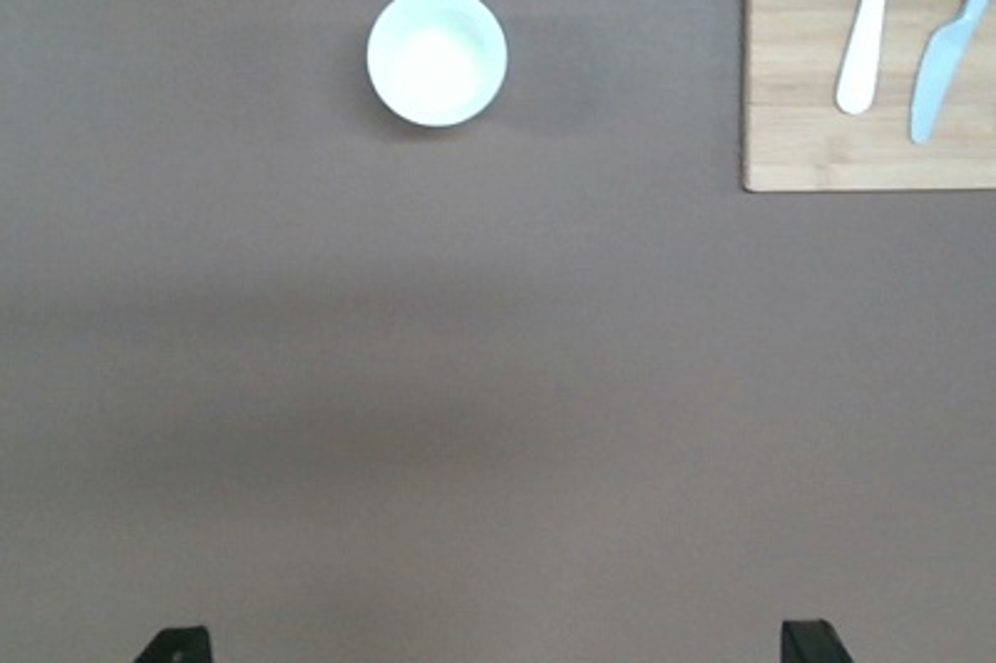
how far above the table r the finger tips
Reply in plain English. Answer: The drop is 475 millimetres.
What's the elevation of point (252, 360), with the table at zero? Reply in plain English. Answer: Its height is 0 millimetres.
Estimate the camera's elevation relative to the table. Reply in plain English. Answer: It's 628 millimetres up.
